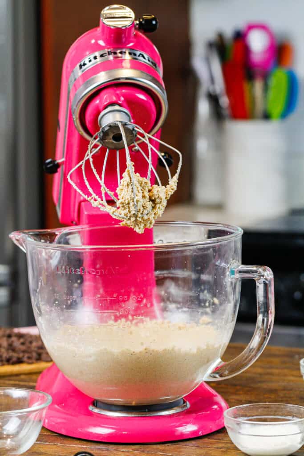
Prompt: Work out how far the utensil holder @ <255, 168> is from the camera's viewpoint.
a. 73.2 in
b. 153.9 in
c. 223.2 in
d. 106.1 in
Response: a. 73.2 in

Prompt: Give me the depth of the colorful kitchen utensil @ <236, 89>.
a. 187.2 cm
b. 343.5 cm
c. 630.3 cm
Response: a. 187.2 cm

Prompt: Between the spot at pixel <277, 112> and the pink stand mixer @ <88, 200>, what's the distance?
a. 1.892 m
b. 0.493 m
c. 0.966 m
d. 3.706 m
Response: c. 0.966 m

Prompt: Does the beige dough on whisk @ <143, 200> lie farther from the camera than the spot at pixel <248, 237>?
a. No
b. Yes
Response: a. No

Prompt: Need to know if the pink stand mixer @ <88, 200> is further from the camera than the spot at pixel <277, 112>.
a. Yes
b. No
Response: b. No

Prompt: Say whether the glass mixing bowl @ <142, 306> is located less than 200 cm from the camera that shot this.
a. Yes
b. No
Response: a. Yes

